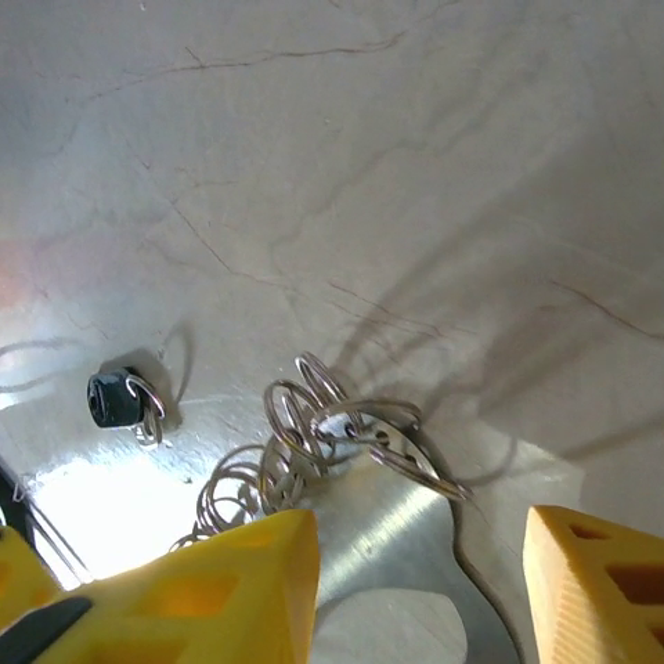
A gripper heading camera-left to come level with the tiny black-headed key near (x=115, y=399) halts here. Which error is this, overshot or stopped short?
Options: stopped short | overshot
stopped short
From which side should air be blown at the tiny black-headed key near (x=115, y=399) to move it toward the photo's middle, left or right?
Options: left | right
left
